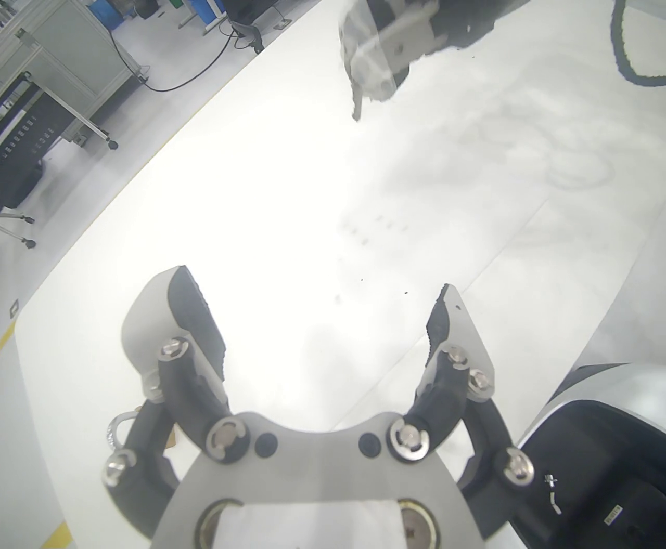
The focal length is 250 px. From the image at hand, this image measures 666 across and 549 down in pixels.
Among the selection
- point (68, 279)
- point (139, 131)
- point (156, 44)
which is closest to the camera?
point (68, 279)

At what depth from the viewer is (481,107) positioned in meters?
0.270

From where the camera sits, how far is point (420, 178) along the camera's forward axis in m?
0.265

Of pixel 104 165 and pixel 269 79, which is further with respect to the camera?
pixel 104 165

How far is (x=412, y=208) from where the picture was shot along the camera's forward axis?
0.259 metres

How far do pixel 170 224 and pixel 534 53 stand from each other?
0.528 m

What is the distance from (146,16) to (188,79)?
2.730 metres

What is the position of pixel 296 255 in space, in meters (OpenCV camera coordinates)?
(-0.030, -0.021, 0.278)

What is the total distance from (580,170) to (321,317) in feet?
0.953

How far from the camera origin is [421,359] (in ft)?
0.705

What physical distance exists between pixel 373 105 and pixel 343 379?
331mm

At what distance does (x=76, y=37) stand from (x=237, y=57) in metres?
1.358

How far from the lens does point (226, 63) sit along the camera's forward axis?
1824 mm

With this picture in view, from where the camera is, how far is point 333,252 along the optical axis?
0.879ft

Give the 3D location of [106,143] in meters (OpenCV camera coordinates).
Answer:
(-1.877, -1.132, 2.025)

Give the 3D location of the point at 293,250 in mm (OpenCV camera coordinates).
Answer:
(-33, -27, 281)

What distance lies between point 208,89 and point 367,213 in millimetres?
2172

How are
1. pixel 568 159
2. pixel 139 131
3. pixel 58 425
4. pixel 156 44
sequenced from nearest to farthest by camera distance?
1. pixel 568 159
2. pixel 58 425
3. pixel 139 131
4. pixel 156 44

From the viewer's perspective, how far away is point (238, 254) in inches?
11.81

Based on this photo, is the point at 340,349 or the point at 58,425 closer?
the point at 340,349

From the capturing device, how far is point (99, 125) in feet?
7.286

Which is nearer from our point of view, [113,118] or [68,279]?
[68,279]

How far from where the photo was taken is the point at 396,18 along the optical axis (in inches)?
5.21
